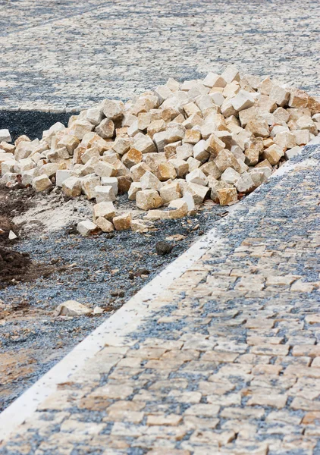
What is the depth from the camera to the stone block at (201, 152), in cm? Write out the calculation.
Edges: (202, 139), (202, 163)
Physical size across the view ≈ 29.5 cm
Apparent size = 163 - 139 = 24 px
Focal length ≈ 1410 px
Depth = focal length × physical size / apparent size = 1410 × 29.5 / 24 = 1733.1 cm
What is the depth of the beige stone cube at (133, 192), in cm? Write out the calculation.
Edges: (138, 182), (130, 200)
Physical size across the view ≈ 24.7 cm
Apparent size = √((138 - 130)² + (200 - 182)²) = 20 px
Depth = focal length × physical size / apparent size = 1410 × 24.7 / 20 = 1741.3 cm
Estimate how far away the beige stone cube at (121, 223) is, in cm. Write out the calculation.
Edges: (112, 222), (131, 222)
Physical size across the view ≈ 20.6 cm
Apparent size = 131 - 112 = 19 px
Depth = focal length × physical size / apparent size = 1410 × 20.6 / 19 = 1528.7 cm
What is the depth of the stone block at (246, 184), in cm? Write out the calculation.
Edges: (240, 175), (248, 193)
Physical size across the view ≈ 23.3 cm
Apparent size = √((248 - 240)² + (193 - 175)²) = 20 px
Depth = focal length × physical size / apparent size = 1410 × 23.3 / 20 = 1642.7 cm
